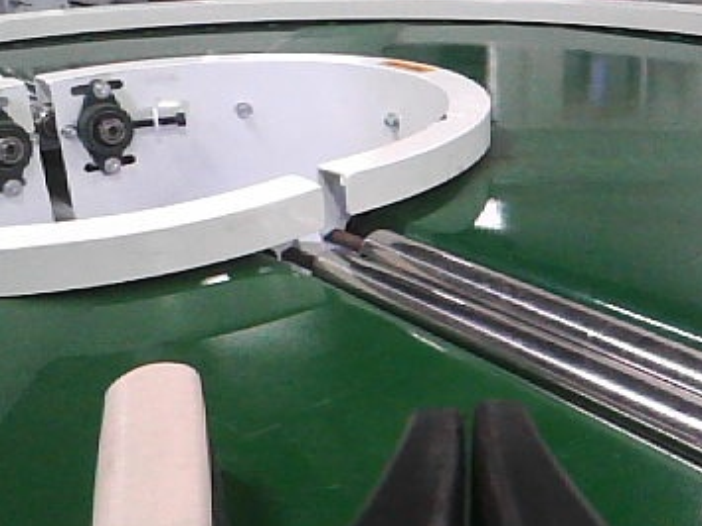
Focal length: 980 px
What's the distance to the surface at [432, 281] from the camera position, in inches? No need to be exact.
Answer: ~24 in
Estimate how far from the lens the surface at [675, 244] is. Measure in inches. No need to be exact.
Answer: ~25 in
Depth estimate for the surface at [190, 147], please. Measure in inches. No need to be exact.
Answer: ~46 in
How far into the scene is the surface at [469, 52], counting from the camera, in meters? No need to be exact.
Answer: ~1.34 m
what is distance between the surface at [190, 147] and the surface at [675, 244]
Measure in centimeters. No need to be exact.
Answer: ~68 cm
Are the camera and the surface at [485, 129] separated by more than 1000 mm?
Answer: nope
